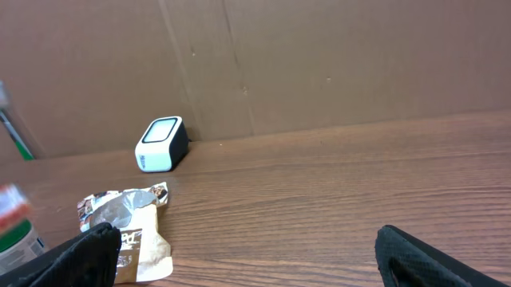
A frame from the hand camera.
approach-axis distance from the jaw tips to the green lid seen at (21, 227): 19.7 cm
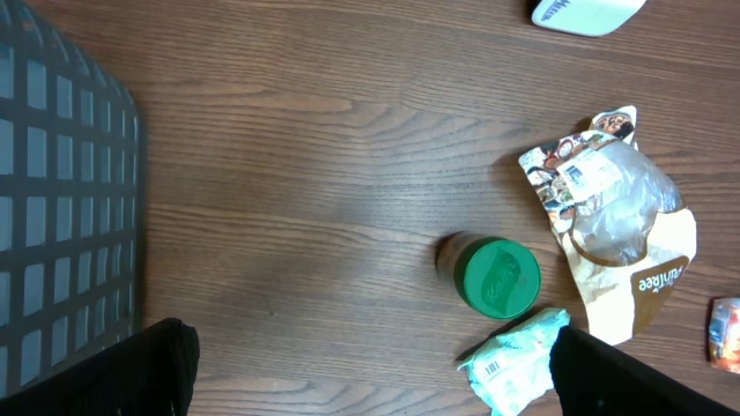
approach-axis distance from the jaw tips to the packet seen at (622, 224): 24.5 cm
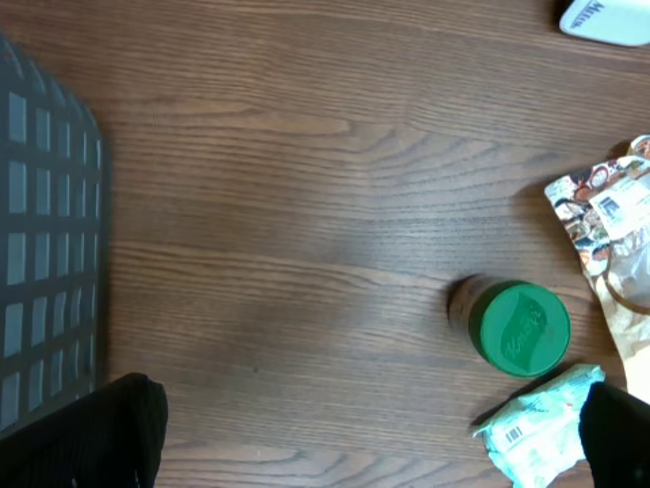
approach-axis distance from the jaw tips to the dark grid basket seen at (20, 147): 14.6 cm
